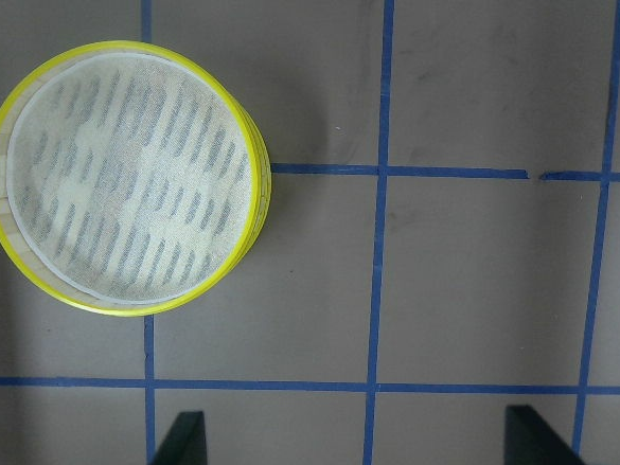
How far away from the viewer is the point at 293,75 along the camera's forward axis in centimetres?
49.5

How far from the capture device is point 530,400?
54.2 cm

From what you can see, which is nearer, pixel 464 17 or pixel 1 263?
pixel 464 17

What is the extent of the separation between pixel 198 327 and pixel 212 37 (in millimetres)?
301

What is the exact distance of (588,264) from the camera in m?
0.52

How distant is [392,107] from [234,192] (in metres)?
0.19

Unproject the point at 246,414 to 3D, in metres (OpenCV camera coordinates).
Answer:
(-0.070, 0.202, 0.544)

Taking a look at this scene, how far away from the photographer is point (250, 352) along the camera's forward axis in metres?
0.53

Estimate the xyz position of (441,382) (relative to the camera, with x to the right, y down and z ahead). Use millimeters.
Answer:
(145, 167, 539)

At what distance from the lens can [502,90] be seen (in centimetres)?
49.7

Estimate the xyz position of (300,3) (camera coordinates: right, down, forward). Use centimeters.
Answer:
(-0.9, -22.7, 48.6)

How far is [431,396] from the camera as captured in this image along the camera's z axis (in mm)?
541

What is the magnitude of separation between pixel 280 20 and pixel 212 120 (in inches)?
5.77

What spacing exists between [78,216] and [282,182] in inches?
7.63

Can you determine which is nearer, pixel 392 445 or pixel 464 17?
pixel 464 17

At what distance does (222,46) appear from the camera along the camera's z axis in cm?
49.1

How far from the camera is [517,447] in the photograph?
13.5 centimetres

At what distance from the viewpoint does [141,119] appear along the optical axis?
0.42 metres

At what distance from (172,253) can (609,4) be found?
494 mm

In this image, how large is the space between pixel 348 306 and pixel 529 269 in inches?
7.84
